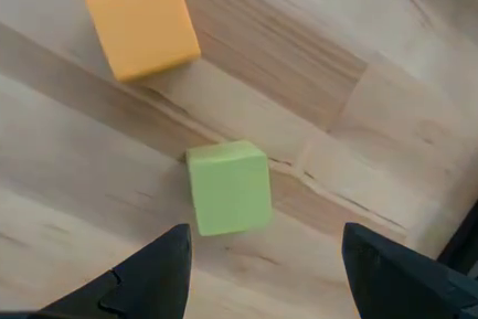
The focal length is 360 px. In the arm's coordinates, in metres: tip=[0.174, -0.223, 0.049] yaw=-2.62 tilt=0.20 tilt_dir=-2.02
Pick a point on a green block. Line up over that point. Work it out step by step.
Green block: pixel (229, 174)
Spot straight below the gripper: (251, 204)
Error right in the image ≈ -0.009 m
Error up in the image ≈ 0.012 m
Image right, in the arm's axes = (cos(yaw), sin(yaw)) = (cos(-2.62), sin(-2.62)) = (-0.867, -0.498)
Image up, in the arm's axes = (-sin(yaw), cos(yaw)) = (0.498, -0.867)
Move = error right · image right + error up · image up = -0.009 · (-0.867, -0.498) + 0.012 · (0.498, -0.867) = (0.014, -0.006) m
Goal = tip + move = (0.174, -0.223) + (0.014, -0.006) = (0.188, -0.229) m
Length of the move = √(0.014² + (-0.006)²) = 0.015 m
Already lined up (within 0.02 m)? 0.015 < 0.02, so yes
